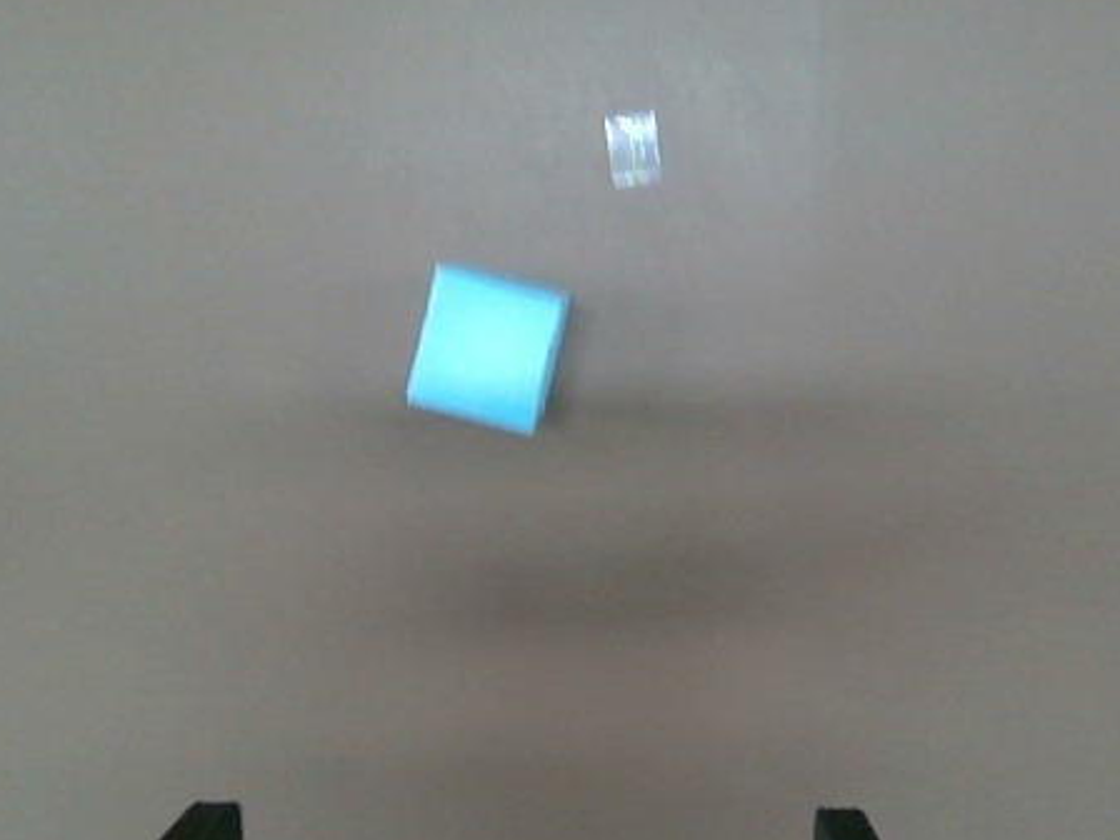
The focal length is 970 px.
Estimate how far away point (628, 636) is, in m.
0.524
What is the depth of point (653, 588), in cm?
51.7
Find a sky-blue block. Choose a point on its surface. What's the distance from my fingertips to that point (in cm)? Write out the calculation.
Where the fingertips would meet: pixel (532, 827), depth ≈ 16.4 cm
Sky-blue block: pixel (493, 326), depth ≈ 44.2 cm
Ahead = object depth - fingertip depth = 44.2 - 16.4 = 27.8 cm
Right of the fingertips ≈ -3.5 cm
Down from the fingertips ≈ -12.3 cm
Distance = √(ahead² + right² + down²) = √(27.8² + (-3.5)² + (-12.3)²) = 30.6 cm
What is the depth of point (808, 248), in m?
0.472
